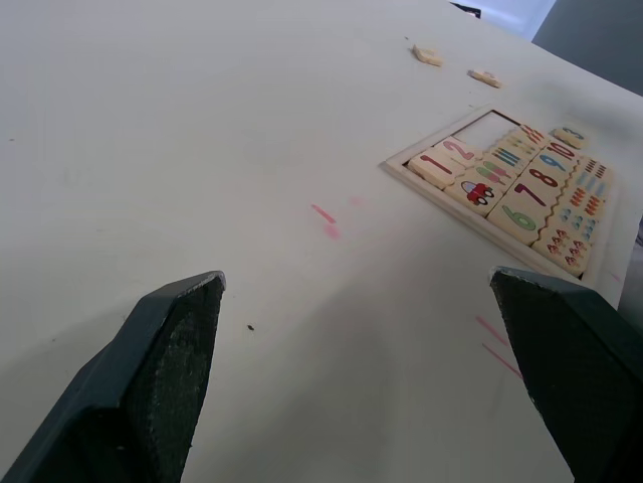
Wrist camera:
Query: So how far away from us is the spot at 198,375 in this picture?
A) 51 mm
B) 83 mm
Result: B
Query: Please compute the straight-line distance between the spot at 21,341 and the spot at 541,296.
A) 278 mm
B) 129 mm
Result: B
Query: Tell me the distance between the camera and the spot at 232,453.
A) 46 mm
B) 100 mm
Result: B
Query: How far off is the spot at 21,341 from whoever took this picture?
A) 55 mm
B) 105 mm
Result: B
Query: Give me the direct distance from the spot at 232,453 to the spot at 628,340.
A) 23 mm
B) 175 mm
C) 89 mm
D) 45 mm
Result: C
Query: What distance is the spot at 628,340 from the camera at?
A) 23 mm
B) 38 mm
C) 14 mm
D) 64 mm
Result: D
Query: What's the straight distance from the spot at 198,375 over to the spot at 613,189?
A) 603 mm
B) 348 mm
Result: B
